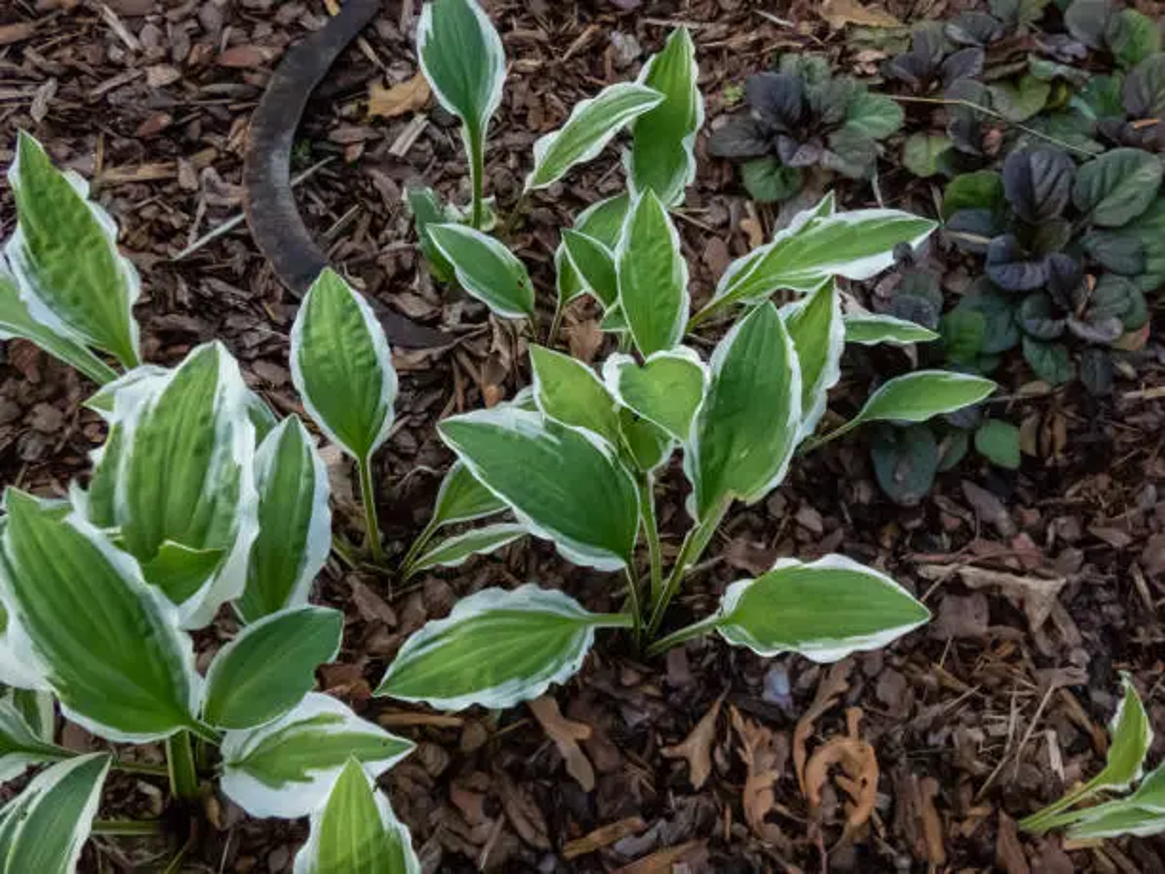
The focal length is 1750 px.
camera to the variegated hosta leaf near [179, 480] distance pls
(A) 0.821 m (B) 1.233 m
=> A
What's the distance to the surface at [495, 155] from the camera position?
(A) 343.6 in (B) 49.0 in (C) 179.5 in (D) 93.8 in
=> B
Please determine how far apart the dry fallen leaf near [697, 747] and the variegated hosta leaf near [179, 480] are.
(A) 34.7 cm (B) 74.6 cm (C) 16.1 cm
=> A
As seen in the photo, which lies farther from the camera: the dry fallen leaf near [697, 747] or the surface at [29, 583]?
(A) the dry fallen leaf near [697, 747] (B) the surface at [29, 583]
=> A
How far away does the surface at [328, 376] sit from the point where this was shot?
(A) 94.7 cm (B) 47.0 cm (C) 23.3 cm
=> A
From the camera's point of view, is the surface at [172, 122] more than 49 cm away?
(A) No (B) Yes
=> B
